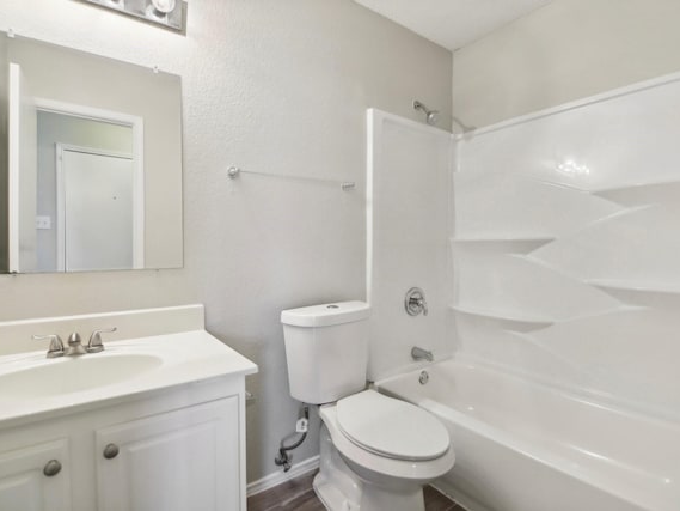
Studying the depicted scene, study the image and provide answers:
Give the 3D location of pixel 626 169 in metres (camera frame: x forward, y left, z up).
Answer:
(1.68, -1.36, 0.41)

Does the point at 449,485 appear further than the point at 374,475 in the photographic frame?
Yes

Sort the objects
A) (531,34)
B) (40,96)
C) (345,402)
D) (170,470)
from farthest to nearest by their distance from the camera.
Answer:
(531,34)
(345,402)
(40,96)
(170,470)

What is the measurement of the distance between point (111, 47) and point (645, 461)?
2735 millimetres

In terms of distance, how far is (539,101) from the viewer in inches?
79.5

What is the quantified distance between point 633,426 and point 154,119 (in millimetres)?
2436

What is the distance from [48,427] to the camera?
824 mm

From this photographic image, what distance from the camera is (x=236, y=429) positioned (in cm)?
107

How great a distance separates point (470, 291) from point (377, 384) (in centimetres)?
92

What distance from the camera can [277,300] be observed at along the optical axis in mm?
1713

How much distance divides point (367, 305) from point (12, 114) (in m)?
1.50

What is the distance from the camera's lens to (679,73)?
5.04ft

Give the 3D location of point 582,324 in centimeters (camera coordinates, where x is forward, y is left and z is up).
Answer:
(183, -125, -36)

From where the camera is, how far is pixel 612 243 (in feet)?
5.65

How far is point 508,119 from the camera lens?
215 cm

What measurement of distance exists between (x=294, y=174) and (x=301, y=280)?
1.73ft

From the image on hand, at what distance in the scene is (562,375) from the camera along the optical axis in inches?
74.6

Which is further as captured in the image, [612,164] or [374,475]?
[612,164]

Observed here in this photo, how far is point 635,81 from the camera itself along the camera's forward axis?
1.67m

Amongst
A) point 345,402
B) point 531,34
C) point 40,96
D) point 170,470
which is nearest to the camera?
point 170,470

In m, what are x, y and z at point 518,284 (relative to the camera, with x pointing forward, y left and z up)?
(2.10, -1.05, -0.17)

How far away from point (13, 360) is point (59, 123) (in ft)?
2.57

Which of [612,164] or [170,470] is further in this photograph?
[612,164]
